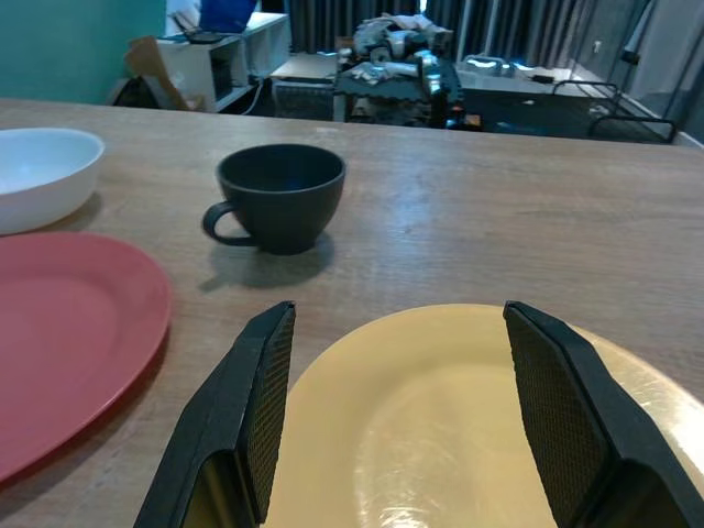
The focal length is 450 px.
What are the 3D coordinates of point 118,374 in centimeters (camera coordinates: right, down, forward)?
(-11.4, 5.6, 21.6)

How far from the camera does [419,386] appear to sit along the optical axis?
0.221m

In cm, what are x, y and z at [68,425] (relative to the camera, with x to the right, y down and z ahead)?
(-12.3, 7.2, 19.2)

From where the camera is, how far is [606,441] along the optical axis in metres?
0.065

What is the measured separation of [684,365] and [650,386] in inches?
1.84

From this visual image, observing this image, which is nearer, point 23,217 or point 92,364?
point 92,364

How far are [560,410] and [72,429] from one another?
7.75 inches

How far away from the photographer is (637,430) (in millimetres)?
66

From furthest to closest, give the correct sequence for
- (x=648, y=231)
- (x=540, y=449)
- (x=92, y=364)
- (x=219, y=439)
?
(x=648, y=231)
(x=92, y=364)
(x=540, y=449)
(x=219, y=439)

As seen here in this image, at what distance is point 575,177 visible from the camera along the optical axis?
1.515ft

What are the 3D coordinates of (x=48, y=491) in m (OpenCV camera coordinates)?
(-0.124, 0.095, 0.182)

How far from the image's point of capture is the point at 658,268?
32.5 cm

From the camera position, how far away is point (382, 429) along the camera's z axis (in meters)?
0.200

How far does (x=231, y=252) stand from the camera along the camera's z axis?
0.329m

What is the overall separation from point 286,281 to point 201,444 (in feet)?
0.785

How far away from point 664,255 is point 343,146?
1.086 feet

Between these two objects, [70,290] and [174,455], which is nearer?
[174,455]

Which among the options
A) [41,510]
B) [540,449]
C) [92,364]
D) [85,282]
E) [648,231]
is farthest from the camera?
[648,231]

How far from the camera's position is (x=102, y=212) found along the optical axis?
0.370 metres

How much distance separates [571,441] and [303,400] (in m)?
0.145

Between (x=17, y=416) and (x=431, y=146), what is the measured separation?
455 millimetres

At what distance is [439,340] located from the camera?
241 mm

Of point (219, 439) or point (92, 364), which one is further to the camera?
point (92, 364)
